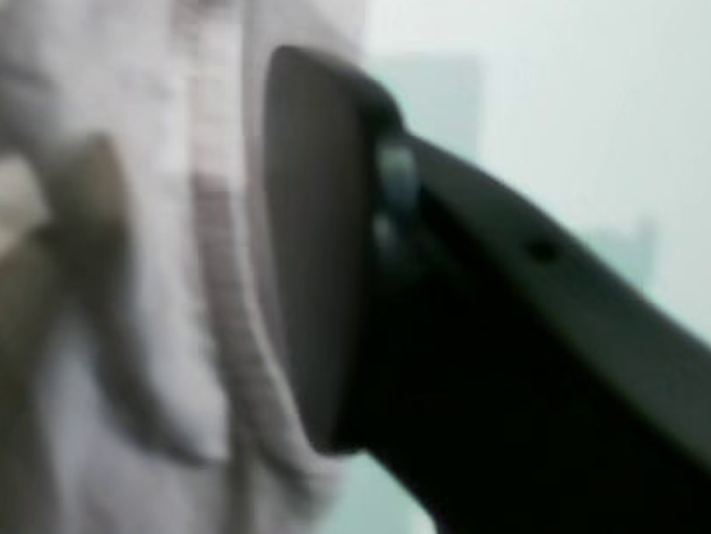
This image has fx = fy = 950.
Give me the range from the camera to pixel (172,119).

That's 0.159 m.

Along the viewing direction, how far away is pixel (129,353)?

Maybe 0.145 m.

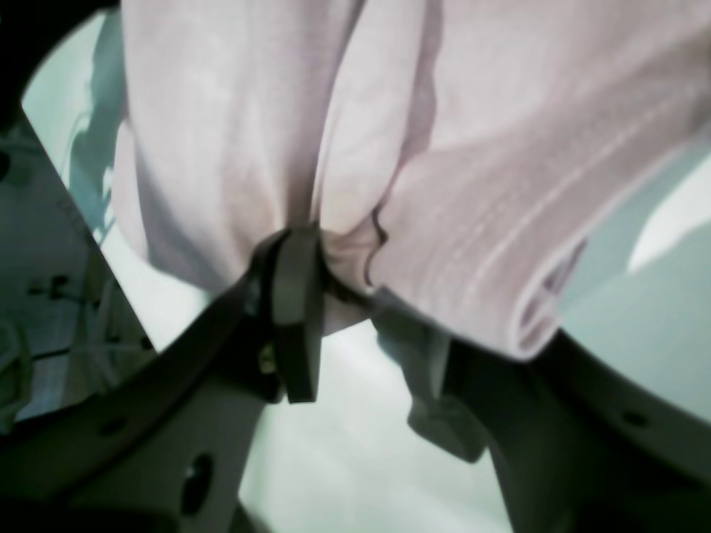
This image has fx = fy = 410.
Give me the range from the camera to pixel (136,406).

That's 0.060 m.

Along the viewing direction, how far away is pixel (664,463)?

Maybe 0.045 m.

